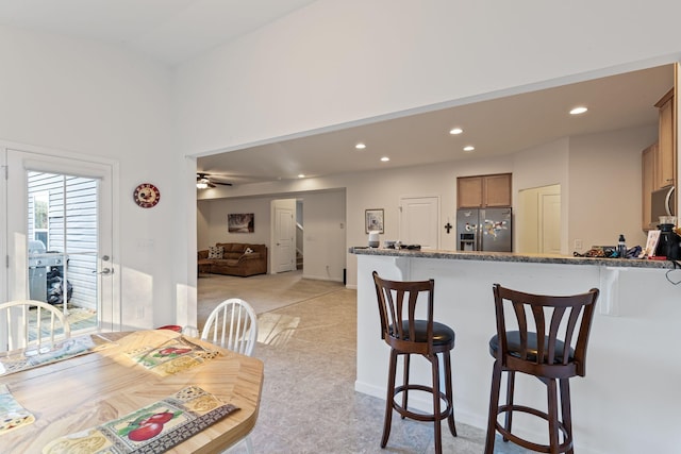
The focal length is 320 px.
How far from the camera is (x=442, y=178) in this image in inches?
242

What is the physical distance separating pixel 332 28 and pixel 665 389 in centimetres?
310

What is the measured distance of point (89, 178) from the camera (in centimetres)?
308

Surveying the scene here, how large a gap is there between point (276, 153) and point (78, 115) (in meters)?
2.63

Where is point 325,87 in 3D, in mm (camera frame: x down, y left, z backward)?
(-1106, 122, -2523)

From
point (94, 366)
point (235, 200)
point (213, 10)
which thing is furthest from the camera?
point (235, 200)

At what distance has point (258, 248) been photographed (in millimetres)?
9148

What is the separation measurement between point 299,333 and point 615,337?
10.4 feet

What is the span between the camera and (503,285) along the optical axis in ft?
6.81

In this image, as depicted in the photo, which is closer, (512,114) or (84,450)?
(84,450)

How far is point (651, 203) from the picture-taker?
3.39 meters

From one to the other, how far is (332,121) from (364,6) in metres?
0.84

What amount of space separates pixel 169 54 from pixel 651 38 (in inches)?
153

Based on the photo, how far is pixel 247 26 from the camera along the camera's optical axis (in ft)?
9.40

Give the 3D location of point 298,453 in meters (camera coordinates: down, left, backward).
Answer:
(1.33, 0.25, -1.86)

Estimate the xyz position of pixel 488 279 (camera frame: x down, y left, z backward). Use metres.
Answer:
(0.35, -0.99, -2.11)

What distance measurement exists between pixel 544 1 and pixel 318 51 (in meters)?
1.53

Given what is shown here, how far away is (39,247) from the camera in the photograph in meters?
2.78

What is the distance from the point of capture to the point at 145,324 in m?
3.45

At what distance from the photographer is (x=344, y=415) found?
2.25 metres

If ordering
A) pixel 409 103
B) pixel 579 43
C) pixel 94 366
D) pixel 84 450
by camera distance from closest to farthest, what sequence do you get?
pixel 84 450 < pixel 94 366 < pixel 579 43 < pixel 409 103

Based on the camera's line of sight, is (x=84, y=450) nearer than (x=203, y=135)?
Yes

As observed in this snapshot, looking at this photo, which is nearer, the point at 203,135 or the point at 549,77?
the point at 549,77
